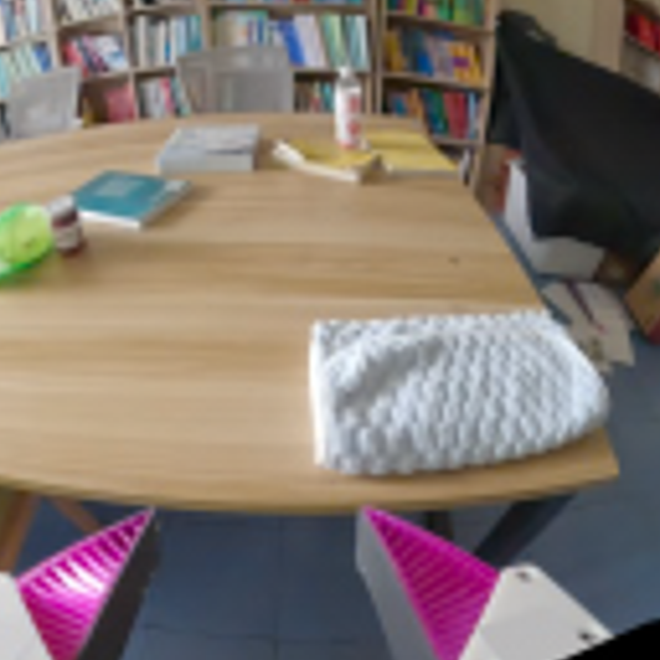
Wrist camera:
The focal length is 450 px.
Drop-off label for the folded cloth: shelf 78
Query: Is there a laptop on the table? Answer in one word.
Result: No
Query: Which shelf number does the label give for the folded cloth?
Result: The label says the folded cloth goes on shelf 78.
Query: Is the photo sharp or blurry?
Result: The photo is blurry, with little fine detail visible.
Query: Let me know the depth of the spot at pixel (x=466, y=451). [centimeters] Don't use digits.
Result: Forty-one centimetres
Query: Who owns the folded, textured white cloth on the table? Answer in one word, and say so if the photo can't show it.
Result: Unknown
